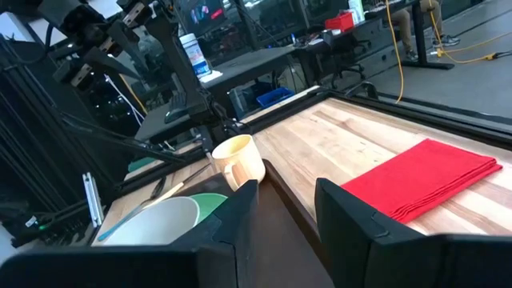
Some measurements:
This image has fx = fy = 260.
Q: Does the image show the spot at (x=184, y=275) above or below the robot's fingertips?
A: In the image, the spot at (x=184, y=275) is below the robot's fingertips.
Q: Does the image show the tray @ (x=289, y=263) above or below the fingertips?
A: The tray @ (x=289, y=263) appears below the fingertips in the image.
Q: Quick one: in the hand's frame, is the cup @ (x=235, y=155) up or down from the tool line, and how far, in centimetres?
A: Go 13.0 centimetres down.
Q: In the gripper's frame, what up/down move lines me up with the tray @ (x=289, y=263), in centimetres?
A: It's 20.5 centimetres down.
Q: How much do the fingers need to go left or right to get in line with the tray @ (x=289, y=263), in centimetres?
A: It's 2.6 centimetres right.
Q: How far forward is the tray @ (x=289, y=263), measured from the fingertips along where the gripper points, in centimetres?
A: 16.2 centimetres along the approach axis.
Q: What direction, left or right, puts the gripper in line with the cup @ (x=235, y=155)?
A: Looks like left.
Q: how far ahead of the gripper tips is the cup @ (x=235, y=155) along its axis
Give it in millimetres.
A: 342 millimetres from the fingertips.
